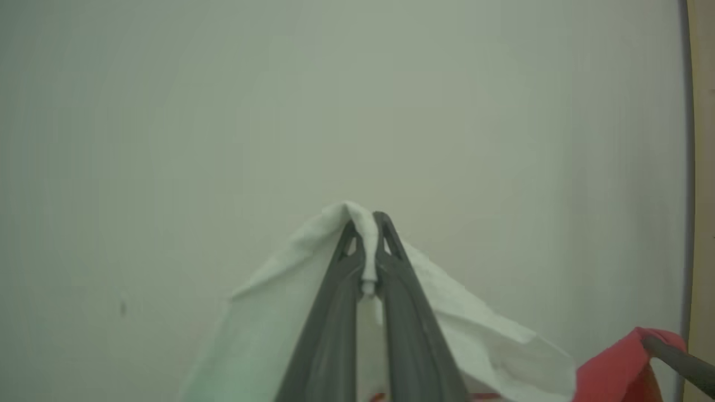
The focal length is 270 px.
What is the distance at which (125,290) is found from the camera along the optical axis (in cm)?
20.7

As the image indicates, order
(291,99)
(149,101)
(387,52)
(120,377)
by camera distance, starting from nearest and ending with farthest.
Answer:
(120,377), (149,101), (291,99), (387,52)

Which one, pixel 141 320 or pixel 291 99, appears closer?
pixel 141 320

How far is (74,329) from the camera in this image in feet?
0.623

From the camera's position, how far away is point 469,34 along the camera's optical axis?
0.451 m

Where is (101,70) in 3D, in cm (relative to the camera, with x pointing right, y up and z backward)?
(-21.3, 10.3, -21.8)

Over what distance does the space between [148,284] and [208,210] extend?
73mm

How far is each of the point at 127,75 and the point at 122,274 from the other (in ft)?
0.548

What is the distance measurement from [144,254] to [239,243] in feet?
0.234

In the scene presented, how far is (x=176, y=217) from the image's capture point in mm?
229

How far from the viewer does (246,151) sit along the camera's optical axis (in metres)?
0.273

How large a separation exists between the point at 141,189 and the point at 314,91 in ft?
0.746

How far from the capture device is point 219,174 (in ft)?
0.814

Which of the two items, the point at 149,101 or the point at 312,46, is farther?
the point at 312,46

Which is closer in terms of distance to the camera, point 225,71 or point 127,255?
point 127,255

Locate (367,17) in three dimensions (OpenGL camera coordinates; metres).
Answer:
(0.016, 0.258, -0.395)

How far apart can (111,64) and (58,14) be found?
6.6 cm

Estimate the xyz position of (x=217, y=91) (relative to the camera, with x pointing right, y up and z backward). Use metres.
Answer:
(-0.134, 0.099, -0.263)

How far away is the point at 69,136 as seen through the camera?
0.203 m

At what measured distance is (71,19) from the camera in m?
0.221

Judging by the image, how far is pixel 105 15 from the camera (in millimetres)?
237

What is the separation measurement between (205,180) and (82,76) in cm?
12.6

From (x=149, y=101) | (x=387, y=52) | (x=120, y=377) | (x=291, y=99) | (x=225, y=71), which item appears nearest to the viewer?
(x=120, y=377)
